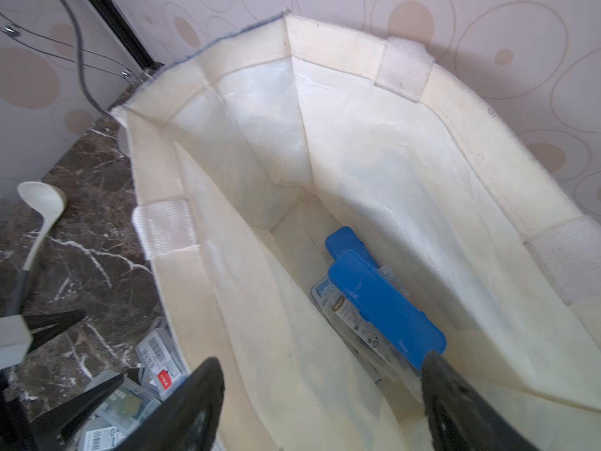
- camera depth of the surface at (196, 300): 17 cm
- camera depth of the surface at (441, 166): 19 cm
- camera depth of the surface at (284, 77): 23 cm
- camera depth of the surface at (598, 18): 20 cm
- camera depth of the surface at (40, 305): 48 cm
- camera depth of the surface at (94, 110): 66 cm
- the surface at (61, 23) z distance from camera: 56 cm
